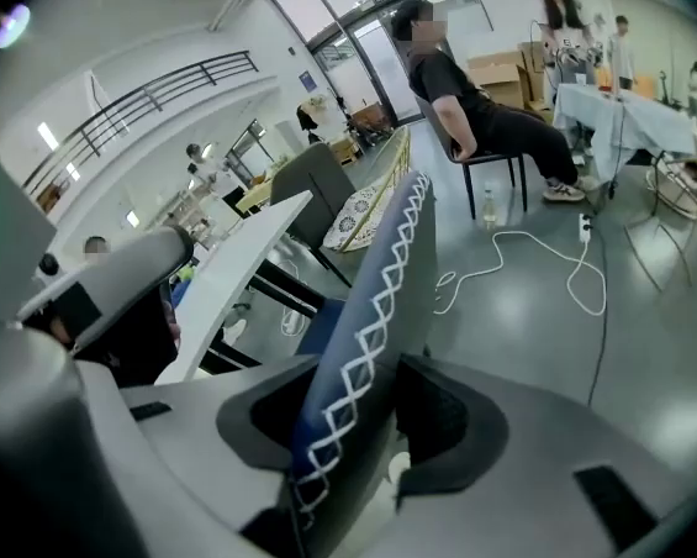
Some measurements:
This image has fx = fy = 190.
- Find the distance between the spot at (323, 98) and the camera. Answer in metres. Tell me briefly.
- Somewhere near 2.92 metres.
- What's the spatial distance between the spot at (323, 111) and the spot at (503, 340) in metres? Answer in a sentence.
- The distance is about 4.87 metres.
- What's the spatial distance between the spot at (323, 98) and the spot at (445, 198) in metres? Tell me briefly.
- Just about 3.84 metres.
